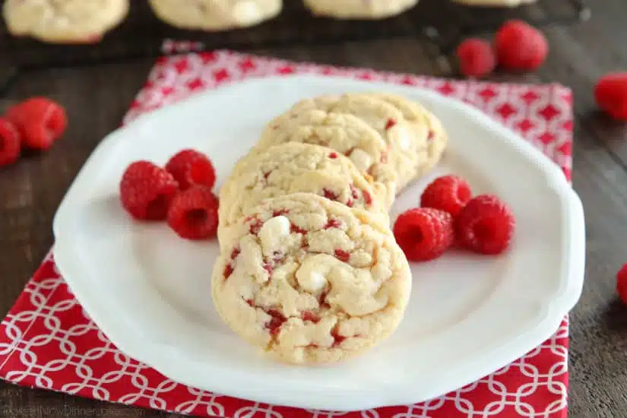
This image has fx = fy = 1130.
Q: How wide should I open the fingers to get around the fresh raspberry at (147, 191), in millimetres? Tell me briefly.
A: Roughly 24 mm.
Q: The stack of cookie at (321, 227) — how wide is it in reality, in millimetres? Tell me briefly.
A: About 73 mm.
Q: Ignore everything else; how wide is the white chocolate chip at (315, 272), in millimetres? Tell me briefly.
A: Roughly 11 mm.
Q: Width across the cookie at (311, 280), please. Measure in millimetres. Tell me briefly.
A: roughly 71 mm
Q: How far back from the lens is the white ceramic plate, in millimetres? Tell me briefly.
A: 449 mm, roughly.
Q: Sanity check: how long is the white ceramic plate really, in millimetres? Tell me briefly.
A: Best guess, 211 mm.
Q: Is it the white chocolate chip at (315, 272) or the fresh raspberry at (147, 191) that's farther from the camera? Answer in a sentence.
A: It would be the fresh raspberry.
